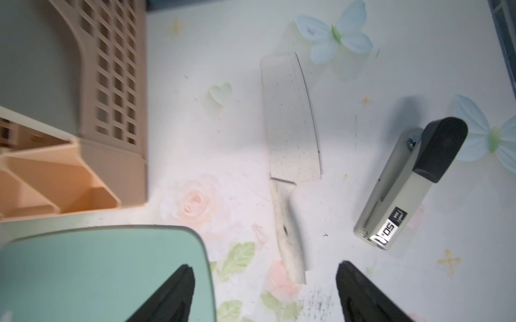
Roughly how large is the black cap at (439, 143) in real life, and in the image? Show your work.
Real span ≈ 6.6 cm
Edges: (421, 175), (454, 117)
Apparent span = √((454 - 421)² + (175 - 117)²) = 67 px
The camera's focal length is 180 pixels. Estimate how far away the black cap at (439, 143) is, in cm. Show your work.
Depth = focal length × real span / apparent span = 180 × 6.6 / 67 = 17.7 cm
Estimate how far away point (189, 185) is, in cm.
26.5
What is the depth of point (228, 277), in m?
0.243
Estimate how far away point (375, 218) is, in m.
0.215
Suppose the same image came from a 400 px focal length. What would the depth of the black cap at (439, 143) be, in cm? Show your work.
Depth = focal length × real span / apparent span = 400 × 6.6 / 67 = 39.4 cm
